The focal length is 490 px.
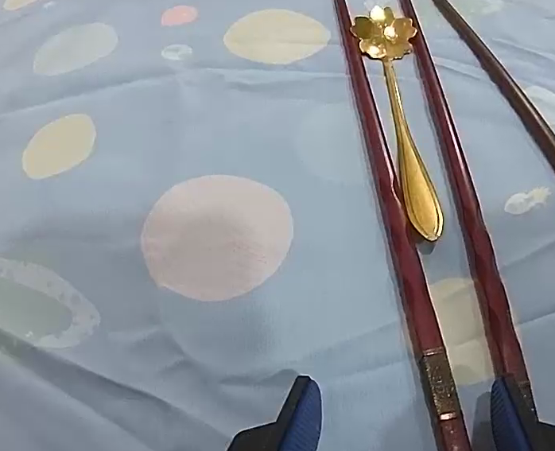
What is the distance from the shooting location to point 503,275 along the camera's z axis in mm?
136

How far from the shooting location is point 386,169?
0.161m

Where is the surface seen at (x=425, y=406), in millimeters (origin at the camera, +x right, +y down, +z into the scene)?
(38, 48, 118)

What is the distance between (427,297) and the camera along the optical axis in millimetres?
134

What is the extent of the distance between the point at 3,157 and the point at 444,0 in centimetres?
22.0

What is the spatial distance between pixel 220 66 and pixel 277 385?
0.444 ft

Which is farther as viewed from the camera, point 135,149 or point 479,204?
point 135,149

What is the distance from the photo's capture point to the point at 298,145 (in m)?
0.172

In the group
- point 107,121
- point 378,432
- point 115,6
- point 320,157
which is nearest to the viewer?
point 378,432

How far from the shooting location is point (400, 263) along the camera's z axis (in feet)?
0.461

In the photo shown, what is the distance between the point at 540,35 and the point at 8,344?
261mm

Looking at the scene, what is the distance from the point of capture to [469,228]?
0.476ft

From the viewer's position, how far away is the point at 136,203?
16.5 centimetres

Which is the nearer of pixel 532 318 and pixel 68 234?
pixel 532 318

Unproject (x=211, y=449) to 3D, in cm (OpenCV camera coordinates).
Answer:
(-2.0, 5.7, 11.8)

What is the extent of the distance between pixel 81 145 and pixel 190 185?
0.183 feet

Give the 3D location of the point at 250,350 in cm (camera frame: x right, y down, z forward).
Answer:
(-0.8, 3.4, 13.2)

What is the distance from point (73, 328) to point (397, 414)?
0.326 feet

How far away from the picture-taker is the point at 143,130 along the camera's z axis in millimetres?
185

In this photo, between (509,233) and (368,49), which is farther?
(368,49)

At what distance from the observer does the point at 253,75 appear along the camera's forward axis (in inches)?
7.73

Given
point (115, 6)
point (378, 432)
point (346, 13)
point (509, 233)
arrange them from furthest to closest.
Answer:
1. point (115, 6)
2. point (346, 13)
3. point (509, 233)
4. point (378, 432)
